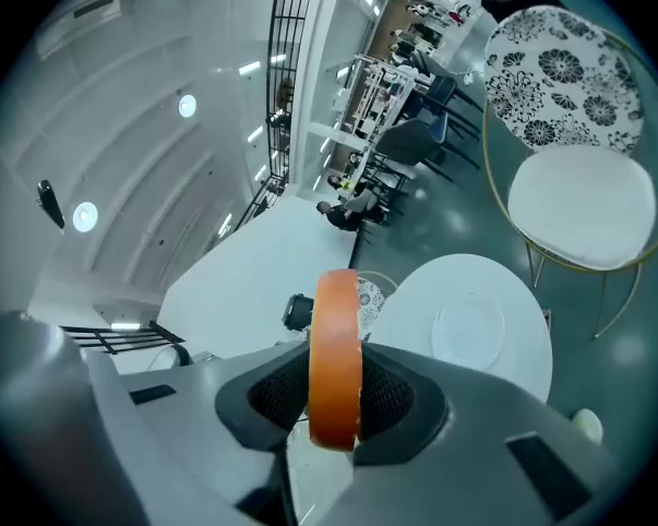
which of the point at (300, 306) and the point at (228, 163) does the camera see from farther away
the point at (228, 163)
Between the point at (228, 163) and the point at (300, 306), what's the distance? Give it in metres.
roughly 5.91m
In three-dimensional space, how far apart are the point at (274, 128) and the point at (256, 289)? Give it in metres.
roughly 4.65m
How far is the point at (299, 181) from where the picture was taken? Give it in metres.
roughly 5.55m
